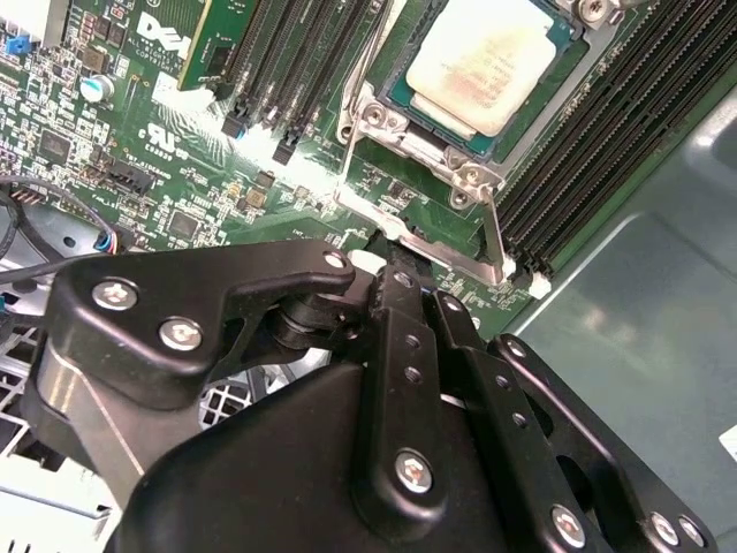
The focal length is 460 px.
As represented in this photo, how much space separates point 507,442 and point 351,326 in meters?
0.049

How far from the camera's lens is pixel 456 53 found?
160mm

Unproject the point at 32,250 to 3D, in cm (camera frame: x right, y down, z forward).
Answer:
(-15.3, -1.1, 20.8)

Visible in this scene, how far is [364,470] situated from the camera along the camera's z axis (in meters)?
0.061

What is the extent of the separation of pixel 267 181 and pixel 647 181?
0.162m

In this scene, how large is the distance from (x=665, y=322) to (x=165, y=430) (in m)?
0.163

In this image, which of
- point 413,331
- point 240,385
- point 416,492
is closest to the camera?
point 416,492

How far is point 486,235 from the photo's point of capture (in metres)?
0.197

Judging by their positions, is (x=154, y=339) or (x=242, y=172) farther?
(x=242, y=172)

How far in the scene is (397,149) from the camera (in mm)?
183

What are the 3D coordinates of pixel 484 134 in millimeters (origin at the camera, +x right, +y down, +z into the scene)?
(46, -54, 177)

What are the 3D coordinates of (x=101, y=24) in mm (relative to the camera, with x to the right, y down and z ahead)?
(-95, -90, 162)

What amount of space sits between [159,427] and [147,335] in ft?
0.044

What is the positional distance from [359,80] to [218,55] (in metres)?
0.051

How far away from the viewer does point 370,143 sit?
186mm

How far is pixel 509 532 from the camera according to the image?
6.6 cm

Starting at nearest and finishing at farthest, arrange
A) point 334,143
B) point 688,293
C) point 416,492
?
1. point 416,492
2. point 688,293
3. point 334,143

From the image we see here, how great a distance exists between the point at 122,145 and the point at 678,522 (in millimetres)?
213

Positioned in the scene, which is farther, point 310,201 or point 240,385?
point 240,385

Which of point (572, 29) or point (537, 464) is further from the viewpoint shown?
point (572, 29)

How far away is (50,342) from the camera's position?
68 mm

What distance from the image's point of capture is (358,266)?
13.1 cm

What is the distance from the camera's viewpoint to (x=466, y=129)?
0.175 m
